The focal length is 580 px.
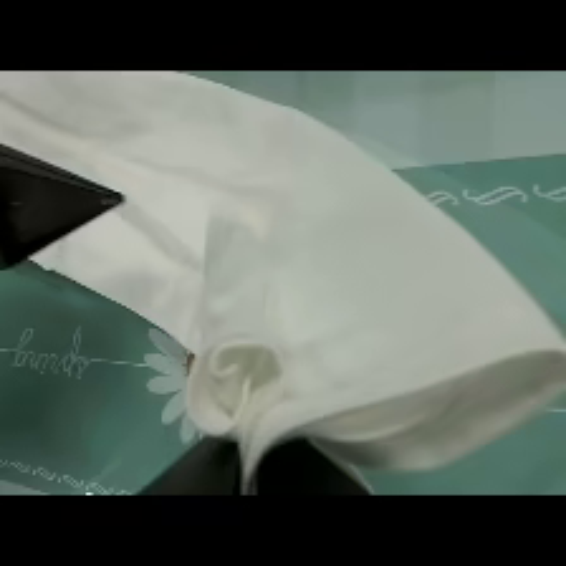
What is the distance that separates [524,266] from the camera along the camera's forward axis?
12.35 inches

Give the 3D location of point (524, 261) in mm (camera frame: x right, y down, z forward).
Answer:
(150, -29, 313)

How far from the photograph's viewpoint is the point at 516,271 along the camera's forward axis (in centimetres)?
31.6

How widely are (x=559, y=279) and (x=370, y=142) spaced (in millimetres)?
130

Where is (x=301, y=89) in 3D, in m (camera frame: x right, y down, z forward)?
(0.035, -0.140, 0.362)

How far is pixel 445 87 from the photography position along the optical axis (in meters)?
0.32

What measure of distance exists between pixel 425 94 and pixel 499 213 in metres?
0.08

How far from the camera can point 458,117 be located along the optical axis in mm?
318

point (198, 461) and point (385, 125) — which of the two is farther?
point (385, 125)

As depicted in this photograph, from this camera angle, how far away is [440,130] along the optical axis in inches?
12.75

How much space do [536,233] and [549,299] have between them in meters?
0.04

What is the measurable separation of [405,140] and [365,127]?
26 millimetres

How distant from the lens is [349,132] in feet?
1.15

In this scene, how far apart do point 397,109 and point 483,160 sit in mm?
57

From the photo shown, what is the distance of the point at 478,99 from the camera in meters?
0.31

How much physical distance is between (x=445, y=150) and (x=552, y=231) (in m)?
0.07

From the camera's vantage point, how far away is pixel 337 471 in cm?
14.4

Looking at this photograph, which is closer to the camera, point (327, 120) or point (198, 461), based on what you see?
point (198, 461)

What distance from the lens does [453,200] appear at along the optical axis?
1.075 feet

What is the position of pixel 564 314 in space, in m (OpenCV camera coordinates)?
(0.168, 0.000, 0.307)
